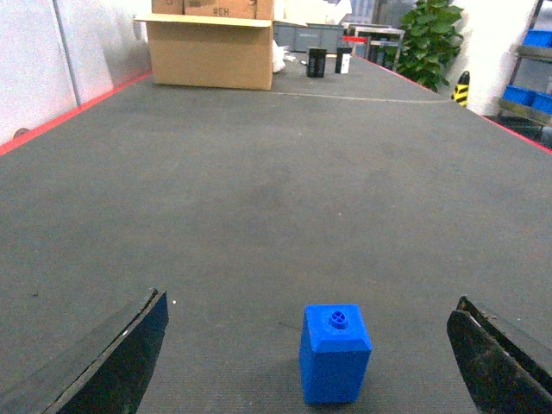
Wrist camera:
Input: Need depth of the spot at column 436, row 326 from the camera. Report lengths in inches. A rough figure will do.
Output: 14 in
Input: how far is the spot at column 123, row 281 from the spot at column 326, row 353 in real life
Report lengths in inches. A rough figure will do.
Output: 10 in
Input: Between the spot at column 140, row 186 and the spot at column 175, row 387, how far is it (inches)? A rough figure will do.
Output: 16 in
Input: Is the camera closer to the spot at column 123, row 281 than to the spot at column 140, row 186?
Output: yes
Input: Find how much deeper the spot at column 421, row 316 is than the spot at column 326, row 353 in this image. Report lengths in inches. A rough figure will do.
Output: 5 in
